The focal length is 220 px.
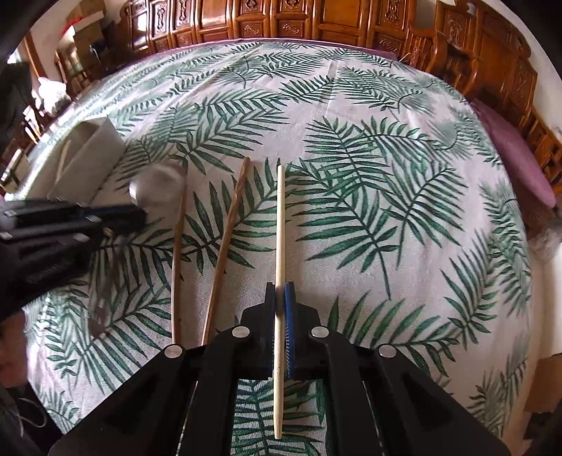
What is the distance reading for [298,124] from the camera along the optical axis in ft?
0.655

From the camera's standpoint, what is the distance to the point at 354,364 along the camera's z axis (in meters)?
0.061

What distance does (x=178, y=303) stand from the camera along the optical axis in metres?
0.127

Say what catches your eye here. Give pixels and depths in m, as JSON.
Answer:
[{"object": "white chopstick", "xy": [280, 218], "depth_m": 0.147}]

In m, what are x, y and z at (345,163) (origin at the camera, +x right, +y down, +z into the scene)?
(0.057, -0.064, 0.174)

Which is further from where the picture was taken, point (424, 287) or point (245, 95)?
point (245, 95)

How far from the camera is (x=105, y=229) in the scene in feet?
0.323

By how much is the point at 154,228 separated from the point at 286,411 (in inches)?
6.37

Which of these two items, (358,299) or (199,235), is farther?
(199,235)

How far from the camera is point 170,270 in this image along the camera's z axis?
138 mm

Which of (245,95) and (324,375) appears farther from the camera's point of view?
(245,95)

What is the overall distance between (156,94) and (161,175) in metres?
0.276

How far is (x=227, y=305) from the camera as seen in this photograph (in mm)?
127

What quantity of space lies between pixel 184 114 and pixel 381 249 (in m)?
0.266

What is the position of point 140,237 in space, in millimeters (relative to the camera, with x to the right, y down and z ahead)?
(-113, 0, 150)

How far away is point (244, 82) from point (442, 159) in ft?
0.921

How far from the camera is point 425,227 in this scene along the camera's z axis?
0.474 ft

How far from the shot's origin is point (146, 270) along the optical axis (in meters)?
0.138
